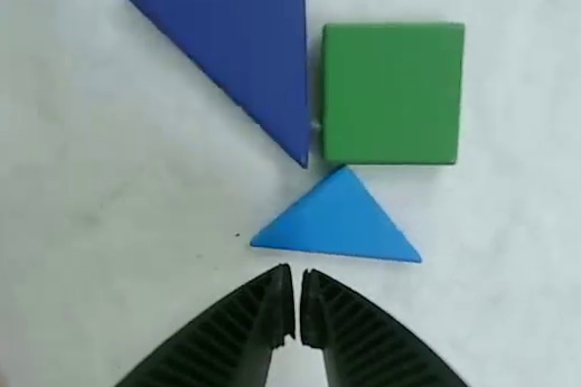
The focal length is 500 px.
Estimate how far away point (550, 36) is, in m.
0.133
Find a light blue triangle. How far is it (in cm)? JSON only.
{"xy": [336, 226], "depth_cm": 13.8}
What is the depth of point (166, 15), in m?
0.130
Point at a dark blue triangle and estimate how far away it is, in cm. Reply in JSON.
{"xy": [236, 46], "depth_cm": 13.1}
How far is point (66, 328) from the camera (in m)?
0.155
